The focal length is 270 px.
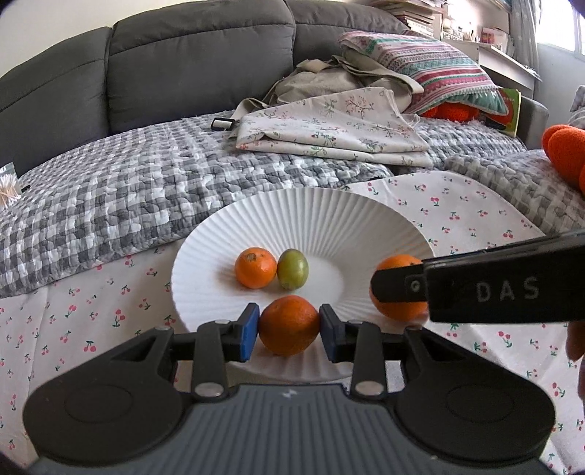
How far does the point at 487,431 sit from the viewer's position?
36mm

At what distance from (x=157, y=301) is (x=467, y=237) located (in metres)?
0.34

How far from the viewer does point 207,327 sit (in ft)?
0.32

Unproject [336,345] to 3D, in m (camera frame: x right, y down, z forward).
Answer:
(0.019, 0.039, 0.100)

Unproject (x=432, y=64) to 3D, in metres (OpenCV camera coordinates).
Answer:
(0.332, -0.418, 0.461)

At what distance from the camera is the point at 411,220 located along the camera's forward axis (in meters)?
0.31

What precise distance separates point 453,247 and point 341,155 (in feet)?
0.65

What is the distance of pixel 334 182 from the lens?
33.8 centimetres

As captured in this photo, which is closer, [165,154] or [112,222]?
[112,222]

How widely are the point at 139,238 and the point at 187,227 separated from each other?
58 millimetres

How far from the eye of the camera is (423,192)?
1.091 feet

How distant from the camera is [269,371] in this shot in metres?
0.14

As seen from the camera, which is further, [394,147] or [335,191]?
[394,147]

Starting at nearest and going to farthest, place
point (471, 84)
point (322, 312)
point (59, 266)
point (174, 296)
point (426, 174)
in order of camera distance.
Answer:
point (322, 312), point (174, 296), point (59, 266), point (426, 174), point (471, 84)

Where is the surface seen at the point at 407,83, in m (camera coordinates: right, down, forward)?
(0.242, -0.332, 0.447)

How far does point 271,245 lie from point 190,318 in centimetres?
11.8

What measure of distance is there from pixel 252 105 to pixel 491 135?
0.61 m

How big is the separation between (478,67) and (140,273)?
84.0 cm

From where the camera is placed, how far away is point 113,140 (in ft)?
1.79

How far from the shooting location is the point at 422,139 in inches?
16.69

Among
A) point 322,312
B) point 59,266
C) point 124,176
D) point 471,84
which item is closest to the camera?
point 322,312

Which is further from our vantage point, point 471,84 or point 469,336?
point 471,84

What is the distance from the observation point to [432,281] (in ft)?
0.31
